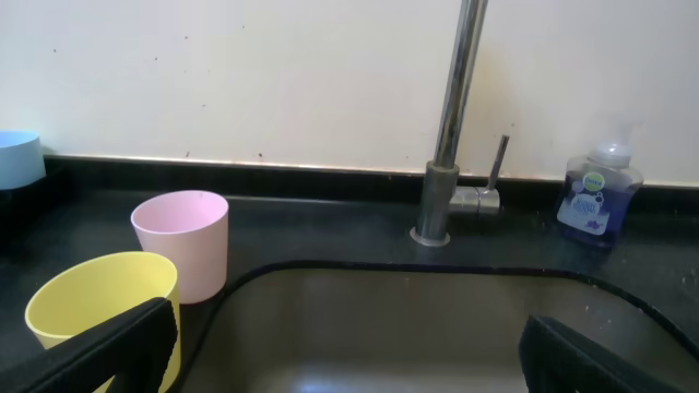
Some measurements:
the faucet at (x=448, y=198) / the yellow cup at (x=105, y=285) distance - 13.0 inches
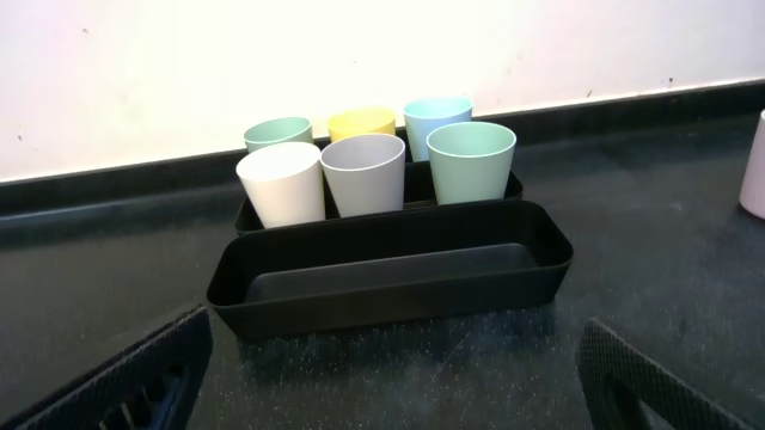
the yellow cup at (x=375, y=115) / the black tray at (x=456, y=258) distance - 7.5 inches
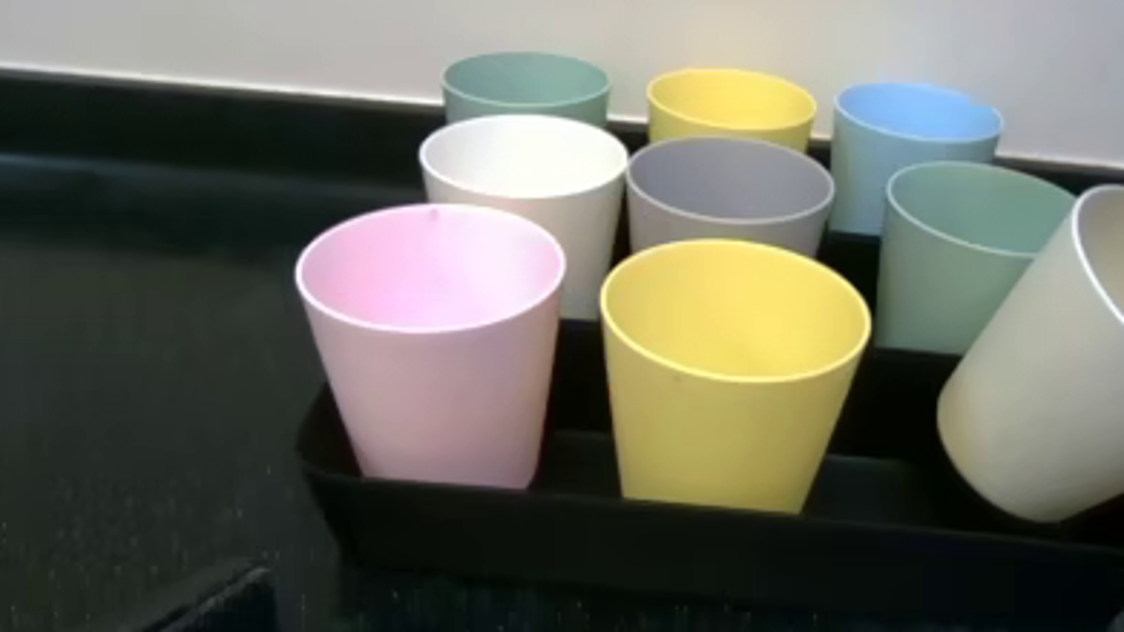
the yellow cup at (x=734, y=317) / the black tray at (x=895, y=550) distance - 3.4 inches
